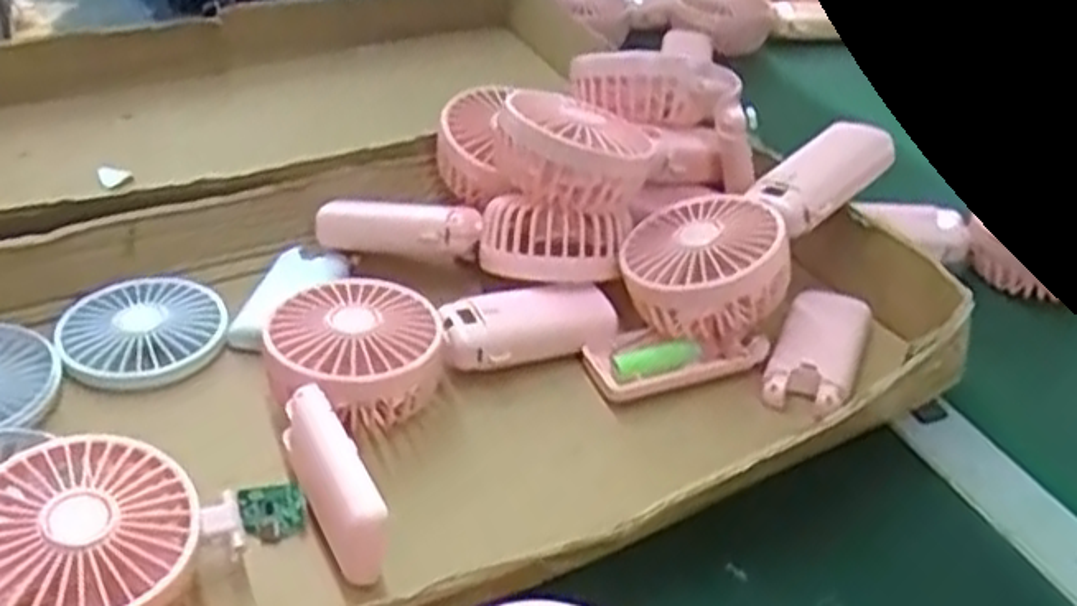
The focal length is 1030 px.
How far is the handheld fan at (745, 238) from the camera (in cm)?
58.3
